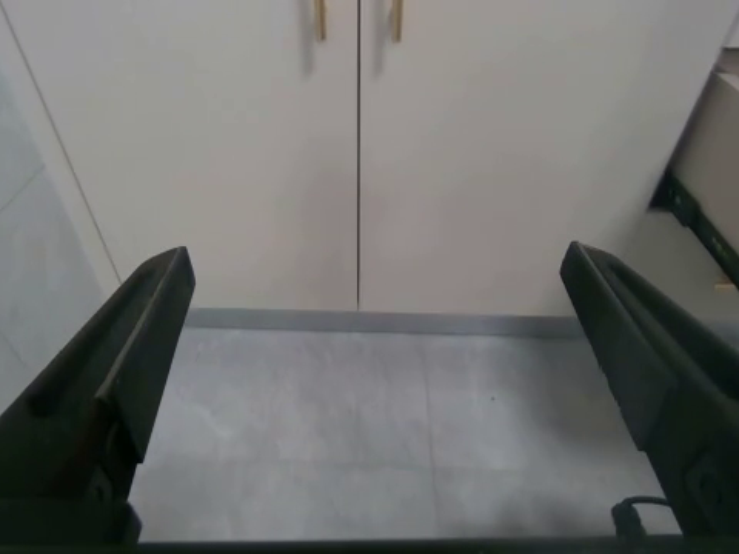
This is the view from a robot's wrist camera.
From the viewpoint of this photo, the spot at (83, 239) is 780 millimeters away.
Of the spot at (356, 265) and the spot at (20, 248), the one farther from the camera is the spot at (356, 265).
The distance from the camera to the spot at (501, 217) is 777 millimeters.
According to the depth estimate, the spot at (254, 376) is 937 millimeters from the camera.
